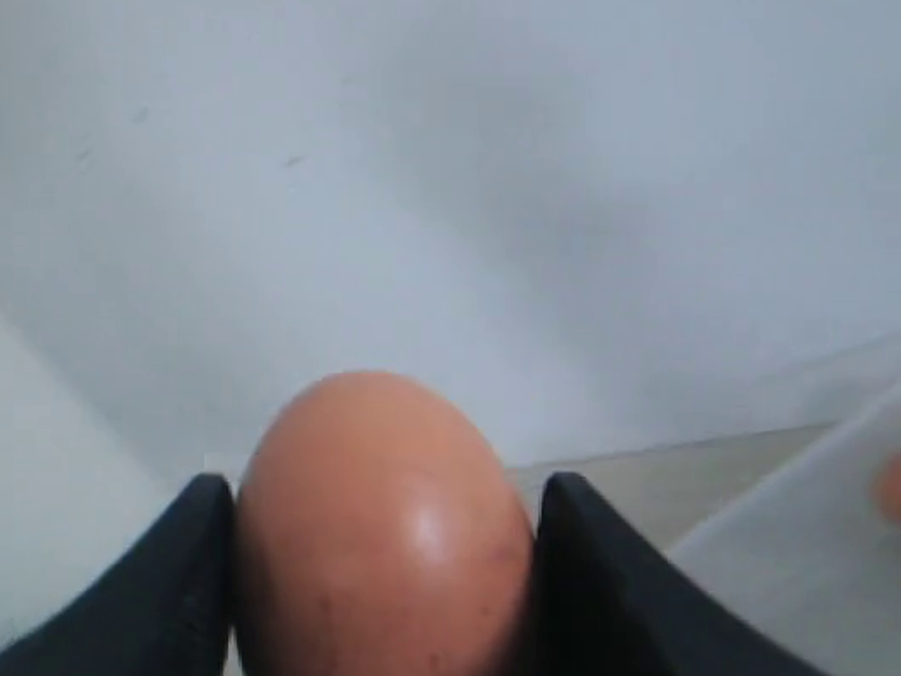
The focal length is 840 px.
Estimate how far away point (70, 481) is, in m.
0.879
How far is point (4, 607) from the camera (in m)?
0.832
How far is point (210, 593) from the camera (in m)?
0.102
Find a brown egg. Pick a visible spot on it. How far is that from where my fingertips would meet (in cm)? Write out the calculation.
Where the fingertips would meet: at (388, 533), depth: about 12.0 cm
Brown egg: at (385, 622), depth: about 8.9 cm
Forward = object depth - fingertip depth = 8.9 - 12.0 = -3.1 cm
Right of the fingertips: about 0.0 cm
Down from the fingertips: about 0.1 cm
Distance = sqrt(forward^2 + right^2 + down^2) = sqrt((-3.1)^2 + 0.0^2 + 0.1^2) = 3.1 cm
